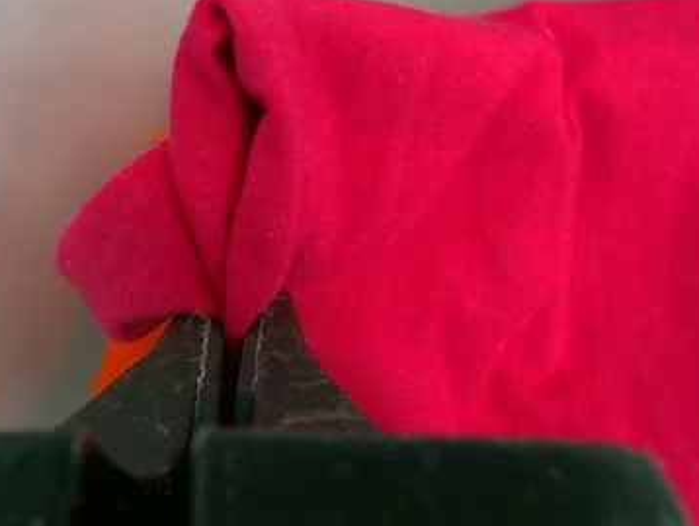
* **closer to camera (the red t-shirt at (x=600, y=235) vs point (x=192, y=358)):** Point (x=192, y=358)
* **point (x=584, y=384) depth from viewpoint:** 8.5 inches
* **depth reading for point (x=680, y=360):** 8.5 inches
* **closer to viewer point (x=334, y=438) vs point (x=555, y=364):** Point (x=334, y=438)
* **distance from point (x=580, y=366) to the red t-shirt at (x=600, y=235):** 1.4 inches
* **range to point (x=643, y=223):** 8.6 inches
